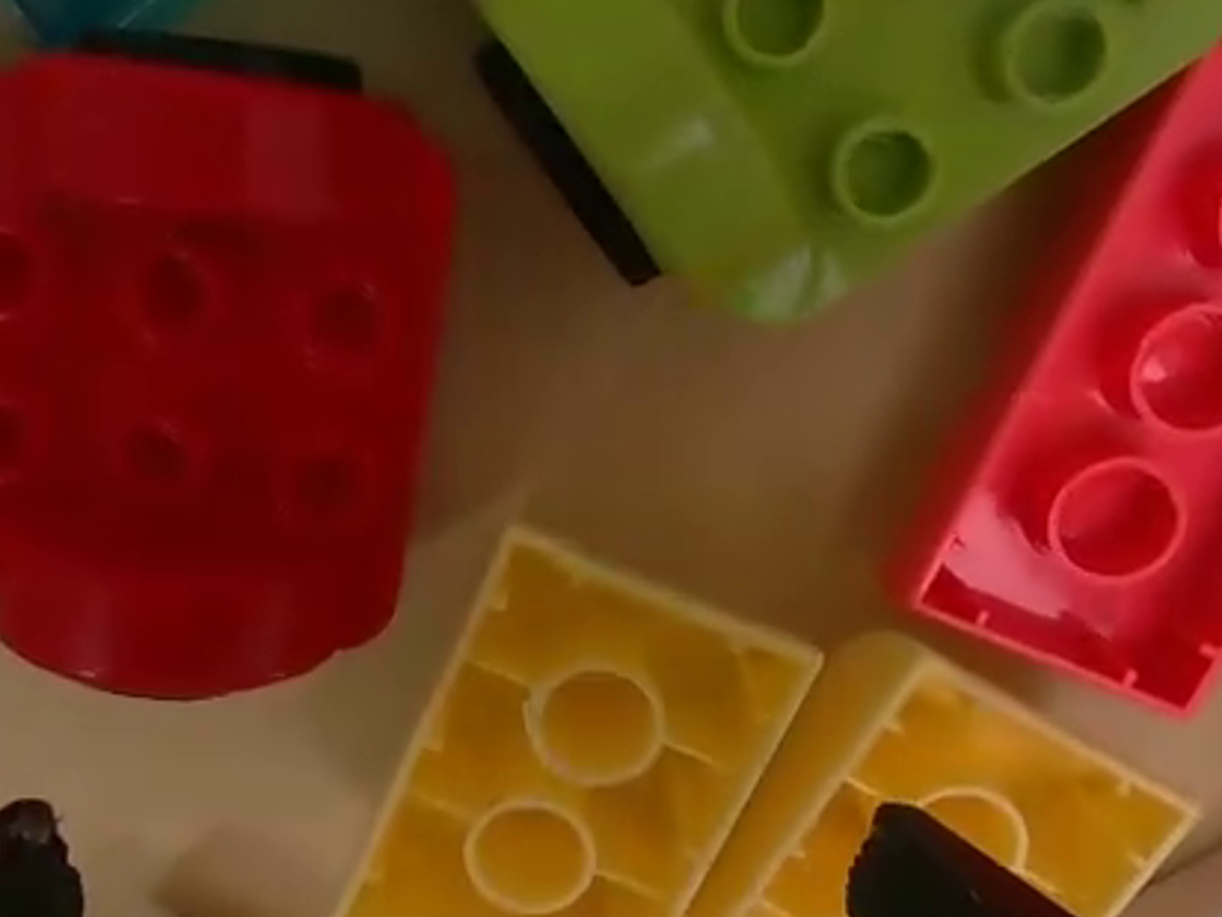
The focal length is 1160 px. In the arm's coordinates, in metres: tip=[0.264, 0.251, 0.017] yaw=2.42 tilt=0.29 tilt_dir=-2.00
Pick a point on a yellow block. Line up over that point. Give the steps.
Yellow block: pixel (609, 719)
Spot straight below the gripper: (477, 749)
Offset right in the image ≈ 0.012 m
Offset up in the image ≈ 0.004 m
Image right, in the arm's axes = (cos(yaw), sin(yaw)) = (cos(2.42), sin(2.42)) = (-0.751, 0.661)
Image up, in the arm's axes = (-sin(yaw), cos(yaw)) = (-0.661, -0.751)
Move = offset right × image right + offset up × image up = 0.012 × (-0.751, 0.661) + 0.004 × (-0.661, -0.751) = (-0.012, 0.005) m
Goal = tip + move = (0.264, 0.251) + (-0.012, 0.005) = (0.252, 0.256) m
Distance to move = √((-0.012)² + 0.005²) = 0.013 m
Already lined up (within 0.02 m)? 0.013 < 0.02, so yes
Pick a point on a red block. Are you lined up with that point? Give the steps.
Red block: pixel (66, 333)
Spot straight below the gripper: (477, 749)
Offset right in the image ≈ -0.036 m
Offset up in the image ≈ 0.043 m
Image right, in the arm's axes = (cos(yaw), sin(yaw)) = (cos(2.42), sin(2.42)) = (-0.751, 0.661)
Image up, in the arm's axes = (-sin(yaw), cos(yaw)) = (-0.661, -0.751)
Move = offset right × image right + offset up × image up = -0.036 × (-0.751, 0.661) + 0.043 × (-0.661, -0.751) = (-0.001, -0.056) m
Goal = tip + move = (0.264, 0.251) + (-0.001, -0.056) = (0.263, 0.195) m
Distance to move = √((-0.001)² + (-0.056)²) = 0.056 m
Lined up (within 0.02 m)? 0.056 ≥ 0.02, so no
